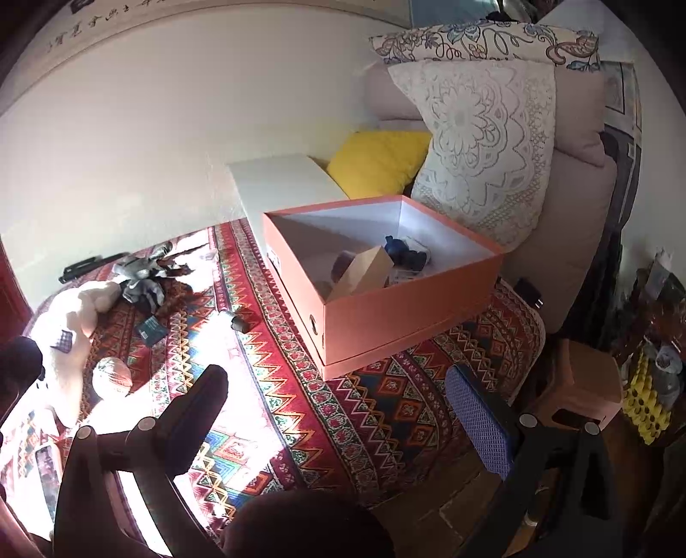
**distance the surface at (527,275) and the surface at (509,121)**
0.395 meters

**distance the surface at (284,414) and the surface at (416,180)**
0.755 meters

**distance the surface at (226,410) and the surface at (385,150)**
0.827 meters

**Which is nearer in depth, the surface at (416,180) or the surface at (284,414)?**
the surface at (284,414)

